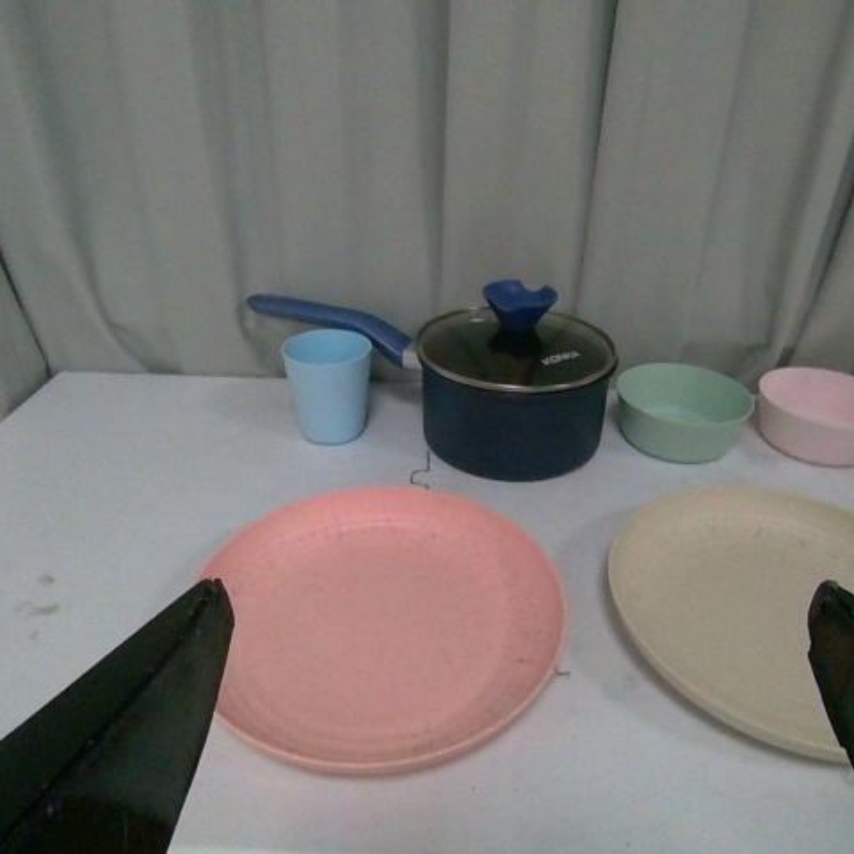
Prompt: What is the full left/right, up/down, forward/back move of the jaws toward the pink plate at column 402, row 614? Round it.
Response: left: 0.03 meters, down: 0.25 meters, forward: 0.26 meters

